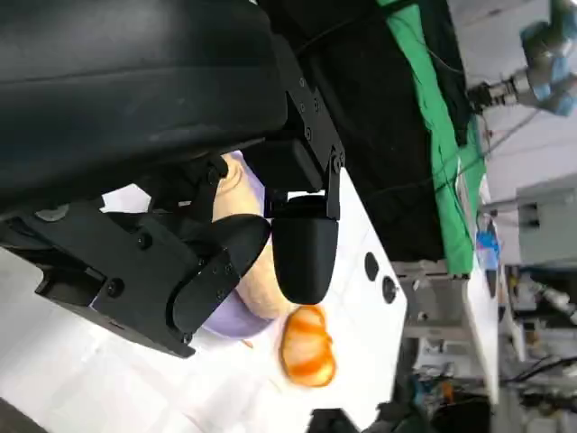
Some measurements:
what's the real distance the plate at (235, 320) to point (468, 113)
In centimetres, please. 119.2 cm
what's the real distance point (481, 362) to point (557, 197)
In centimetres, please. 67.1 cm
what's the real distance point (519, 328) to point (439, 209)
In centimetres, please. 199.6 cm
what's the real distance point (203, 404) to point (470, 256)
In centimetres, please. 87.9 cm
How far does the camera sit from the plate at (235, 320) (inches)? 14.3 in
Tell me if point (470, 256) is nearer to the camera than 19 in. no
